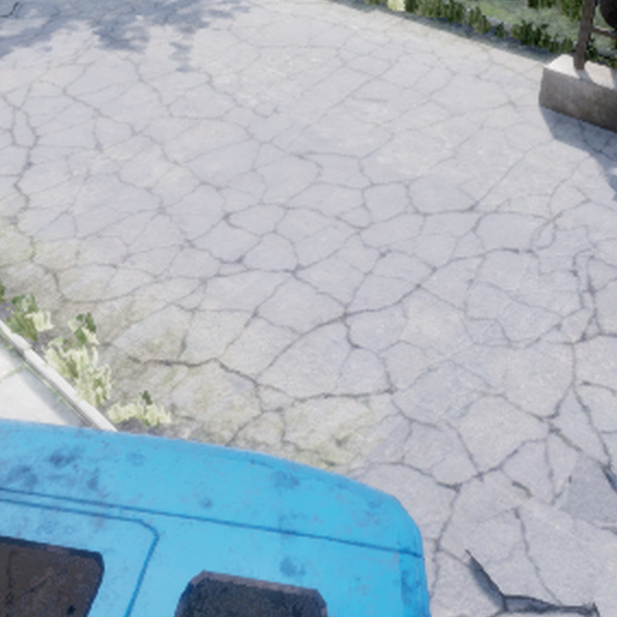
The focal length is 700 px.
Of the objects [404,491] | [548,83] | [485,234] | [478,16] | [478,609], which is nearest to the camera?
[478,609]

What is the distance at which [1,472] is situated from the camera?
6.53 feet

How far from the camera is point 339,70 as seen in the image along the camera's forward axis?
34.3ft

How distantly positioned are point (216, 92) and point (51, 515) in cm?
912

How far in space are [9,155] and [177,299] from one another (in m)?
3.80

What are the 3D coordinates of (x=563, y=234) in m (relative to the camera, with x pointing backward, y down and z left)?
(-7.42, -0.84, -2.84)

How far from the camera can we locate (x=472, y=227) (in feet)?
25.0

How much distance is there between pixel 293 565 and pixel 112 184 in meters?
7.63

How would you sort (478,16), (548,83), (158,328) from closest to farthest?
1. (158,328)
2. (548,83)
3. (478,16)

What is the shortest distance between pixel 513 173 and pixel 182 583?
24.6 feet

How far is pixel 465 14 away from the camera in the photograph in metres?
11.6

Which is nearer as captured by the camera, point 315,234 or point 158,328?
point 158,328

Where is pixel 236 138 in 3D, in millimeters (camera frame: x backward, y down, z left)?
(-9249, -2316, 922)

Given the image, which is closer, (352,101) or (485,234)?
(485,234)

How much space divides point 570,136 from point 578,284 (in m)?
2.90

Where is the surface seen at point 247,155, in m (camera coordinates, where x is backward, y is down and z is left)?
(-8.93, -2.01, 0.75)

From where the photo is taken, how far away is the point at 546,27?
34.1ft

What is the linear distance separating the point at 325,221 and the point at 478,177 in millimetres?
2014

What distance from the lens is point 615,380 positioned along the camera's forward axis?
602 cm

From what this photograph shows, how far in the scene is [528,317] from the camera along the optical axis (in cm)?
662

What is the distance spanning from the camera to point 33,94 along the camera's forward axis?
10.4 metres

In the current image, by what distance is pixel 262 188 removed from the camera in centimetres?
840

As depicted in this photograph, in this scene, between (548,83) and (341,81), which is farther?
(341,81)
